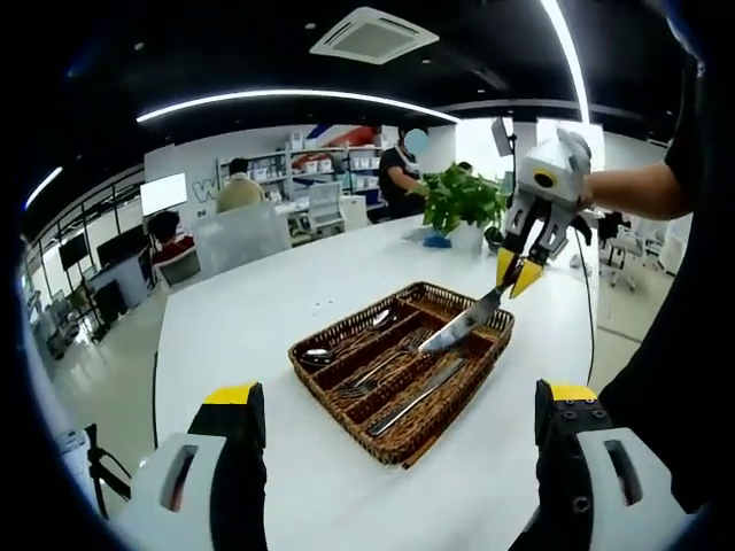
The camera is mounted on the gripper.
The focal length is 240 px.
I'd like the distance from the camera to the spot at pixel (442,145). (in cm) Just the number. 531.8
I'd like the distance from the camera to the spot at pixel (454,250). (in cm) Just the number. 93.0
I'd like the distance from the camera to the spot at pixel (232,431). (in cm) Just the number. 6.0
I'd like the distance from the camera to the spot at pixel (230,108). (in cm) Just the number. 280.3
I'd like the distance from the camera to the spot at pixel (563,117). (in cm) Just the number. 310.6
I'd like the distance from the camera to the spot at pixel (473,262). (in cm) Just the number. 81.6
